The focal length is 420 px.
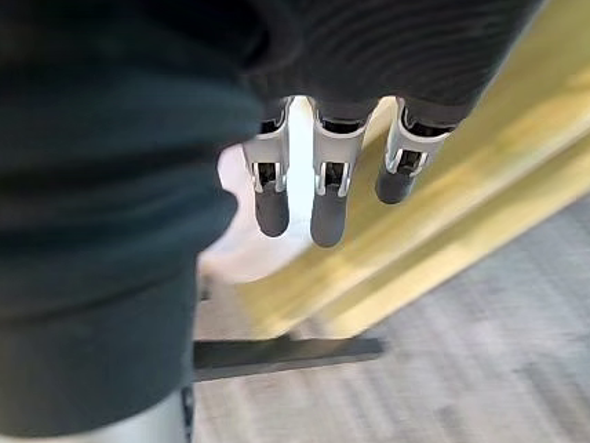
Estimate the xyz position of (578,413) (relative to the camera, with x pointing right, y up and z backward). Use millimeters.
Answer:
(335, -227, -475)

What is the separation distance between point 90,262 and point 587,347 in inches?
23.33

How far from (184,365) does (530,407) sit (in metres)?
0.57

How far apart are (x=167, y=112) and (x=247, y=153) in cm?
8.2

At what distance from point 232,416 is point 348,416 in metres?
0.22

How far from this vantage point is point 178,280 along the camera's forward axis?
2.42 inches

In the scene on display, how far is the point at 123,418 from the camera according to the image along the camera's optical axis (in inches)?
2.32

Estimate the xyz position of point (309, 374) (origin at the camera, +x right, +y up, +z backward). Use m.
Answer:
(0.023, -0.244, -0.650)

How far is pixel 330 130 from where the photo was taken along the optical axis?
0.13 meters

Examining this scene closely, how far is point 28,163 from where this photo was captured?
44 mm

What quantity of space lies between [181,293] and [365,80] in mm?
49

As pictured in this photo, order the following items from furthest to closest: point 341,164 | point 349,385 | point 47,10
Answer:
1. point 349,385
2. point 341,164
3. point 47,10

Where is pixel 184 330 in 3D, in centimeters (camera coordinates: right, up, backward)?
(-1.8, -1.7, -6.6)

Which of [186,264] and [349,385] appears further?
[349,385]

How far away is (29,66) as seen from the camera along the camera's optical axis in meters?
0.04

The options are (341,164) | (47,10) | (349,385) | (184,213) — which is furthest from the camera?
(349,385)

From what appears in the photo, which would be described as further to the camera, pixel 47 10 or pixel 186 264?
pixel 186 264

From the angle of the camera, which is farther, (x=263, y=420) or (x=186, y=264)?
(x=263, y=420)

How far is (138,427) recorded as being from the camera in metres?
0.06

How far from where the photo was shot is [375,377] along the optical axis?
0.60 metres

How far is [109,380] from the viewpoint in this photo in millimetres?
57

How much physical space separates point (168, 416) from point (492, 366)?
56.4 centimetres

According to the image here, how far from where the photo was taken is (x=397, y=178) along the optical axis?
0.16 m
